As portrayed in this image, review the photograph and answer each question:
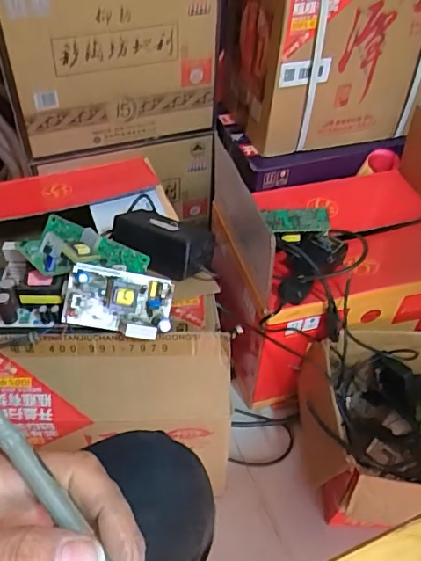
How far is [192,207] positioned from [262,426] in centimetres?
51.1

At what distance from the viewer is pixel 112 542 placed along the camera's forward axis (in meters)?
0.212

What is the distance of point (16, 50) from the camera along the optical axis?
2.709ft

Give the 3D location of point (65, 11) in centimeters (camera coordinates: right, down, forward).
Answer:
(-23.0, -42.3, 82.2)

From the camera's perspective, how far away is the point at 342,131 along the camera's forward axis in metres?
0.991

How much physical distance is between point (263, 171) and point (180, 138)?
210mm

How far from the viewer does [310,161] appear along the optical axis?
98.2cm

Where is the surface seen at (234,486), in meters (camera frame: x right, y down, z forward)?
(0.039, 0.345, 0.863)

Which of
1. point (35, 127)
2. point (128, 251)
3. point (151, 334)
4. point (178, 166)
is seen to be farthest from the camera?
point (178, 166)

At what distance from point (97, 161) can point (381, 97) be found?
538mm

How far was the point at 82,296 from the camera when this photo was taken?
58.9cm

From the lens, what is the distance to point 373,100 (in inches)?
37.89

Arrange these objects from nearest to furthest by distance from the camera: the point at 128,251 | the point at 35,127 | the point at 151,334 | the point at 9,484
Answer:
1. the point at 9,484
2. the point at 151,334
3. the point at 128,251
4. the point at 35,127

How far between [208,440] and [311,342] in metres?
0.258

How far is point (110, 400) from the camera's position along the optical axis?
2.116 ft

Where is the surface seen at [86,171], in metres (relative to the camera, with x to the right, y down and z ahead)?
(-0.245, -0.214, 1.018)

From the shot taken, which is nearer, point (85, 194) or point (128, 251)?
point (128, 251)

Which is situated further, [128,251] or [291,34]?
[291,34]

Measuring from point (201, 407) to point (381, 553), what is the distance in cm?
36.2

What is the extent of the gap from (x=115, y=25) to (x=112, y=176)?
0.883ft

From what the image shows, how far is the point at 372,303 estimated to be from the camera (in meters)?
0.846

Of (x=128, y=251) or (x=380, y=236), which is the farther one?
(x=380, y=236)

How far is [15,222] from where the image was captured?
2.985 feet
